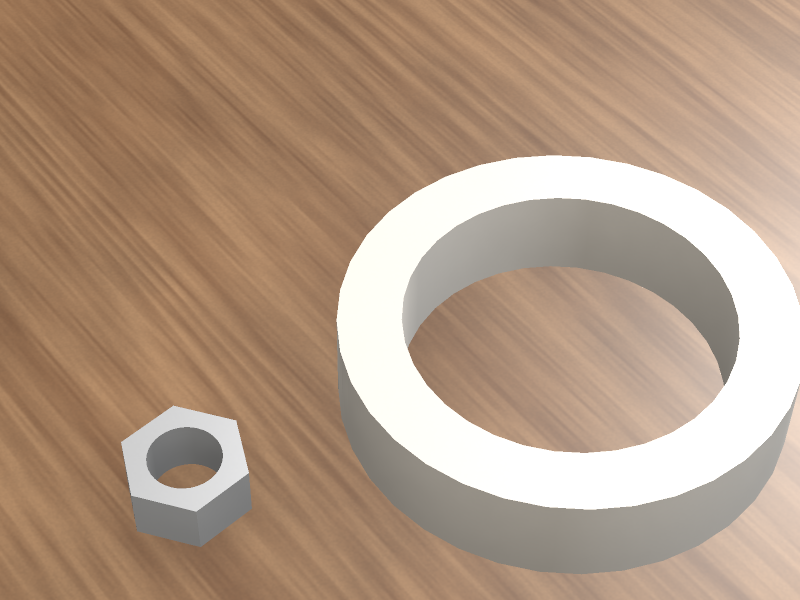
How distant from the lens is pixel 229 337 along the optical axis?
0.454 metres

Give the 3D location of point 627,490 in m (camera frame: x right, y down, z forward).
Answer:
(0.047, 0.040, 0.395)

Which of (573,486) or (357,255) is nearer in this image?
(573,486)

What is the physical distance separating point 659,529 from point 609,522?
0.013m

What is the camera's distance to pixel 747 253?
17.35 inches

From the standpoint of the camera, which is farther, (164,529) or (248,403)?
(248,403)

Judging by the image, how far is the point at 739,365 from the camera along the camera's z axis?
41.8 centimetres

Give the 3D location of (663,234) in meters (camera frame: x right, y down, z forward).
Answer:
(0.062, -0.016, 0.449)

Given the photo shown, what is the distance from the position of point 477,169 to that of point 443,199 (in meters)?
0.013

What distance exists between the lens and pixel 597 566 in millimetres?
408

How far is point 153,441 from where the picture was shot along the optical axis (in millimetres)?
416

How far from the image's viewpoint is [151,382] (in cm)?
44.4

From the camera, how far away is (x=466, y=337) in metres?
0.455

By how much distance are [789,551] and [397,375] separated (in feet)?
0.308

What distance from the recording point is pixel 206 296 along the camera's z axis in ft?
1.517

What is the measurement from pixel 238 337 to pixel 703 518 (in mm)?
120

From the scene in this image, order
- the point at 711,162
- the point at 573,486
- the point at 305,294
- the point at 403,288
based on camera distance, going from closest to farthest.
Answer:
the point at 573,486, the point at 403,288, the point at 305,294, the point at 711,162
